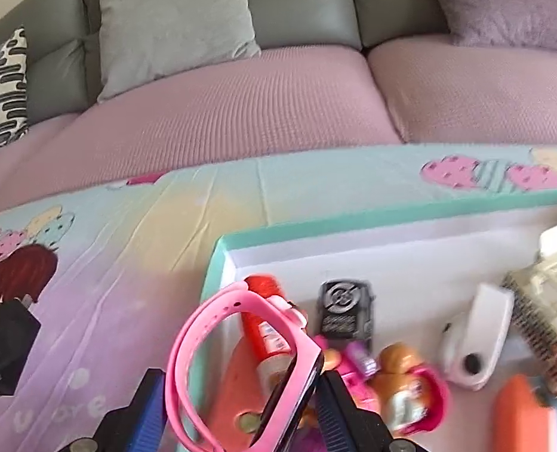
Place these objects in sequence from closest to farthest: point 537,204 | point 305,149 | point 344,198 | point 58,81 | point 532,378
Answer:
point 532,378 → point 537,204 → point 344,198 → point 305,149 → point 58,81

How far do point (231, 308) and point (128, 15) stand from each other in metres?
0.89

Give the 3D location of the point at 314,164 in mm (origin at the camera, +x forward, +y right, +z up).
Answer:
(355, 35, 61)

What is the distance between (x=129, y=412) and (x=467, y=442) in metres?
0.16

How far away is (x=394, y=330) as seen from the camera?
19.9 centimetres

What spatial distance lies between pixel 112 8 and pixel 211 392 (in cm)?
95.3

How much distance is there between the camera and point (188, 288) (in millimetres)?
262

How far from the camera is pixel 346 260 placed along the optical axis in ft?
0.81

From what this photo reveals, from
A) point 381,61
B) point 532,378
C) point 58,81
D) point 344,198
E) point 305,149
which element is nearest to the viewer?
point 532,378

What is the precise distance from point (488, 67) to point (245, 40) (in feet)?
1.65

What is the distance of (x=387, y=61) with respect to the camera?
0.67 metres

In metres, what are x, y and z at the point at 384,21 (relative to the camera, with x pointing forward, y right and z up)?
(0.776, 0.266, 0.505)

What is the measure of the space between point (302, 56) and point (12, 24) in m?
1.05

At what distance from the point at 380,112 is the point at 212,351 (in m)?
0.42

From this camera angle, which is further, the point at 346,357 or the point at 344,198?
the point at 344,198

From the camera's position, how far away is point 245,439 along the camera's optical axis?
0.492ft

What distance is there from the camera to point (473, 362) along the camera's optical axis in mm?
137

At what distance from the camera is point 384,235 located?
246mm

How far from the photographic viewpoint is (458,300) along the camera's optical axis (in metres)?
0.20

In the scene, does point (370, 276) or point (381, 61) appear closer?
point (370, 276)

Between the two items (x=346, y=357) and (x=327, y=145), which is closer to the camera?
(x=346, y=357)

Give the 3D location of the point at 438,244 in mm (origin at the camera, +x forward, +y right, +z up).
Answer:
(239, 112, -10)

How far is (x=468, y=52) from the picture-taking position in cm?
57.8
